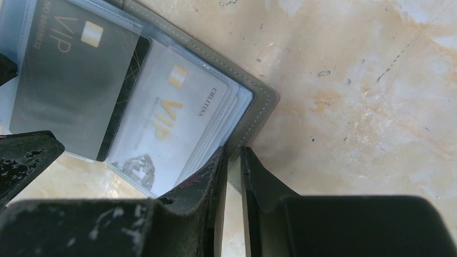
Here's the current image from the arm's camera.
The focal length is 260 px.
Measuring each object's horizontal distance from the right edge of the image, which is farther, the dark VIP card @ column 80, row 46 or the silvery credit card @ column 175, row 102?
The dark VIP card.
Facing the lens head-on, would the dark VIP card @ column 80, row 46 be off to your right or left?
Right.
